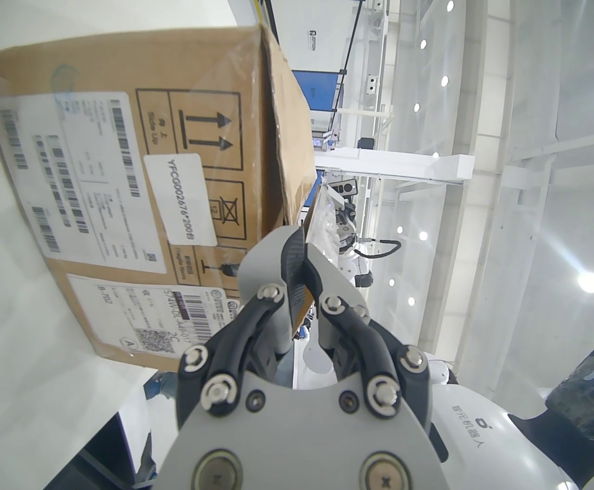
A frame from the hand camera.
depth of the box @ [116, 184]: 4.4 inches
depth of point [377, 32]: 186.7 inches
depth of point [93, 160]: 4.2 inches
